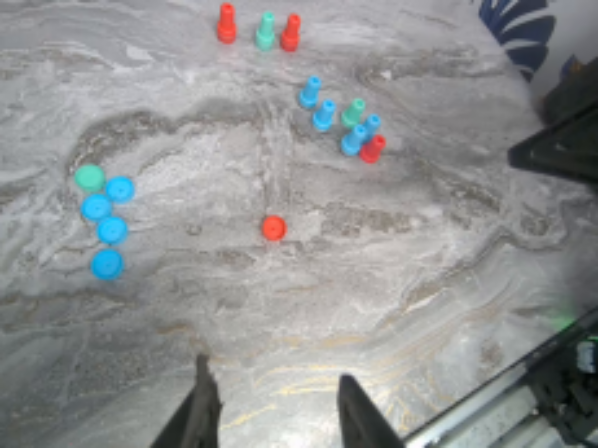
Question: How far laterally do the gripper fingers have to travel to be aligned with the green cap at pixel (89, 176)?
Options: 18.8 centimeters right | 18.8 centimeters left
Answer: 18.8 centimeters left

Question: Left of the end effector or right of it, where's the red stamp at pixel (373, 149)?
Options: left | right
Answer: right

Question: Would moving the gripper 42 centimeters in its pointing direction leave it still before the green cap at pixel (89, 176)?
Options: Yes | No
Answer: No

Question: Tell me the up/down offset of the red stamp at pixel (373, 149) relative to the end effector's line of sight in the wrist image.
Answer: 2.0 centimeters up

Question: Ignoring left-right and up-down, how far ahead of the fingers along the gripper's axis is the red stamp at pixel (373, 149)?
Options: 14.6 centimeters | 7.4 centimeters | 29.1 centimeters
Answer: 29.1 centimeters

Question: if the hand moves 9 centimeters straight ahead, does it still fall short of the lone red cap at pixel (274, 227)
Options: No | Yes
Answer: Yes

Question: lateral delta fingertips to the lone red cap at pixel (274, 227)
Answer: 0.3 centimeters left

